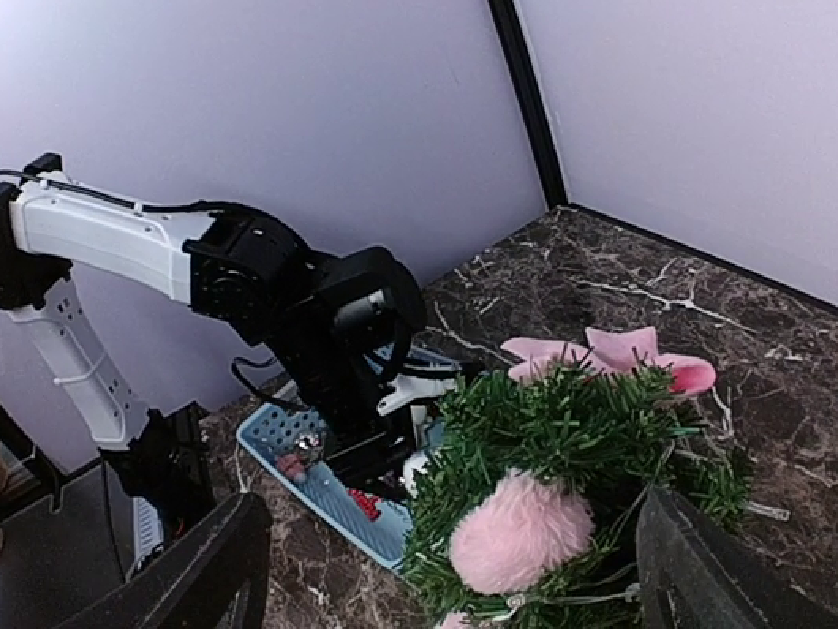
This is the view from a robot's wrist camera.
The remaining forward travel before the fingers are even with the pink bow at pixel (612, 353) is 166 mm.
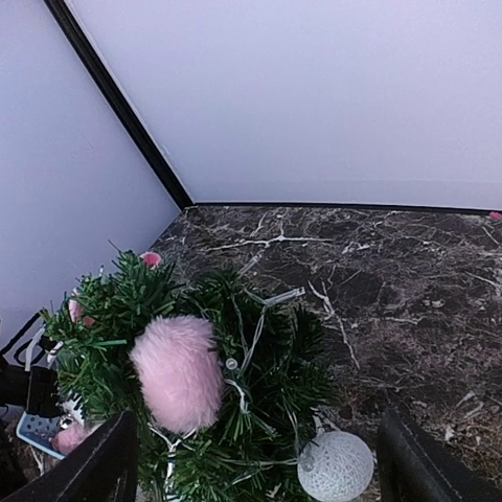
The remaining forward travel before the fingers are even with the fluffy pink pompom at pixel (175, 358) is 54 mm.
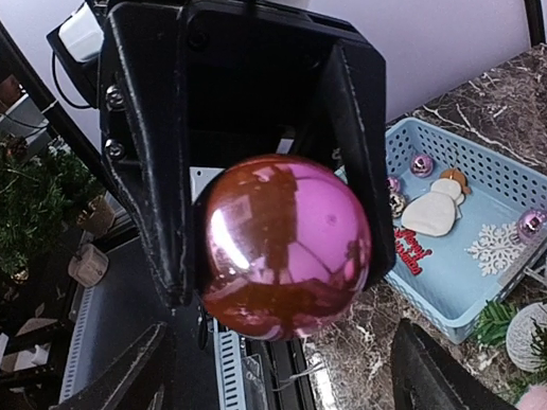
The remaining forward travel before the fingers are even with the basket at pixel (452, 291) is 218 mm.
